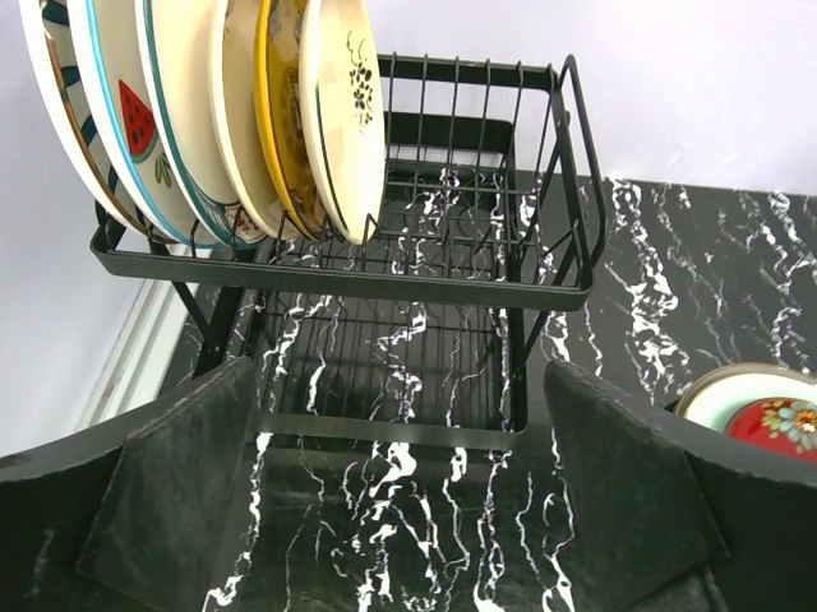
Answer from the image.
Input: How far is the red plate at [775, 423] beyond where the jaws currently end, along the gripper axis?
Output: 12.9 cm
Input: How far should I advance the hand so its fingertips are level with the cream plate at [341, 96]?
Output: 23.6 cm
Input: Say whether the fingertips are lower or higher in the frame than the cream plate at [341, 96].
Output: Lower
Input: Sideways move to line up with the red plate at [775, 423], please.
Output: 32.9 cm right
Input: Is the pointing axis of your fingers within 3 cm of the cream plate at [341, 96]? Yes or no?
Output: No
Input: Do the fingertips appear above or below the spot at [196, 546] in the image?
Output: Above
